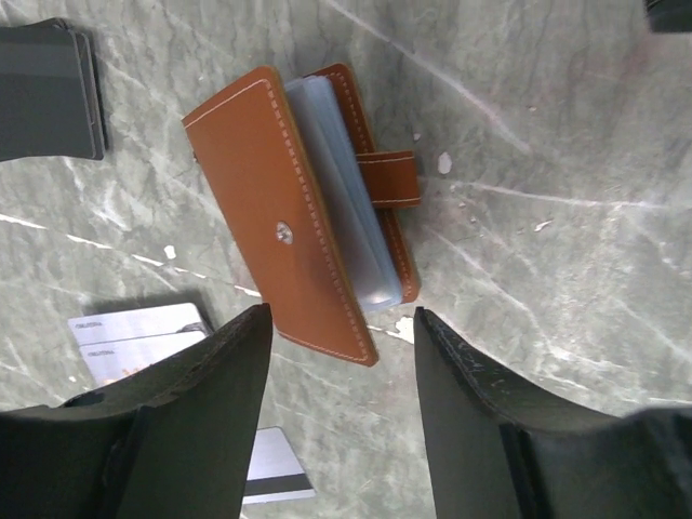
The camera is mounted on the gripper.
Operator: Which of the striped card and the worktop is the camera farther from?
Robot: the striped card
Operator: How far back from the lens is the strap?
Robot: 18.2 centimetres
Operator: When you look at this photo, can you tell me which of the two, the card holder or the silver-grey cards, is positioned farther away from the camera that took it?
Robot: the silver-grey cards
